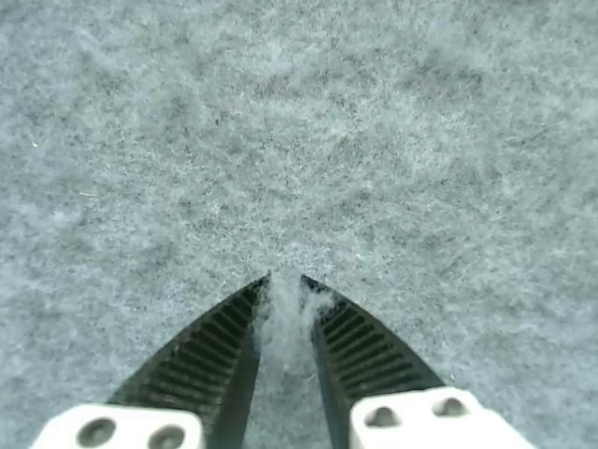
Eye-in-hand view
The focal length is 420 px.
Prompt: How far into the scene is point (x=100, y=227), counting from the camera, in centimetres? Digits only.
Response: 14

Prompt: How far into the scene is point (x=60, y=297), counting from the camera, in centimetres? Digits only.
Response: 14

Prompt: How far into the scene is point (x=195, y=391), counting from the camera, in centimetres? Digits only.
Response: 8

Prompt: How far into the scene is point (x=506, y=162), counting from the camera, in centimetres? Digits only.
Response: 14

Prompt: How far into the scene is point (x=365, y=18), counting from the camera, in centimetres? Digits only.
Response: 15

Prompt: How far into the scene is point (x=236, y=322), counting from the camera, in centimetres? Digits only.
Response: 11

